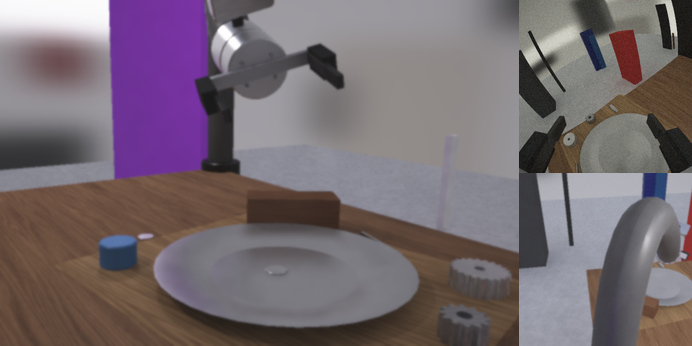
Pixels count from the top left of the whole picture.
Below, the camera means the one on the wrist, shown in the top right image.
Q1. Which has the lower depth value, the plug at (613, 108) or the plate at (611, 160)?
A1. plate

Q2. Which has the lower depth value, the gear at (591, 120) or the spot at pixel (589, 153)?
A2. spot at pixel (589, 153)

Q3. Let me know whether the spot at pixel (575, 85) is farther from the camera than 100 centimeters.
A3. Yes

